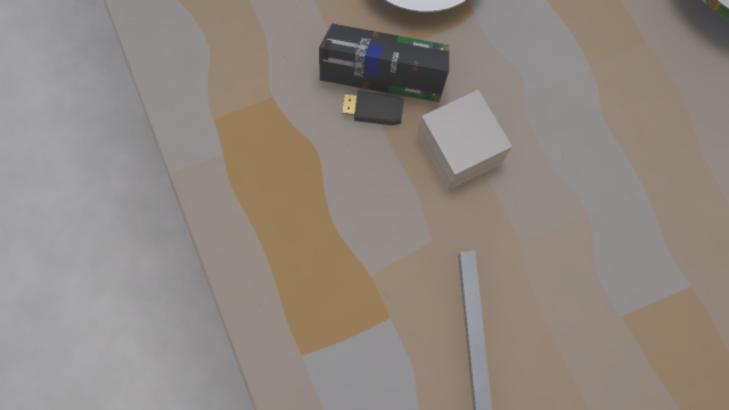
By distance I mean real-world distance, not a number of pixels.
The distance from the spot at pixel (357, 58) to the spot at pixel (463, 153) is 9.6 centimetres.
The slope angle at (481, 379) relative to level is 0 deg.
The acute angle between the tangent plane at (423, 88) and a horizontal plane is 90 deg.
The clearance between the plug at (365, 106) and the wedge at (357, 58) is 0.4 centimetres.
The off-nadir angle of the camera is 17 deg.
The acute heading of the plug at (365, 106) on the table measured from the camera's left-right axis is 7 deg.
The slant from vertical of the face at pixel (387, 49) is 42 deg.
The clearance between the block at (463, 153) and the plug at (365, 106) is 1.4 centimetres.
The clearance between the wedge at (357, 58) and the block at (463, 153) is 1.5 centimetres.
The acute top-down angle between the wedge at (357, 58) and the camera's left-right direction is 10 deg.
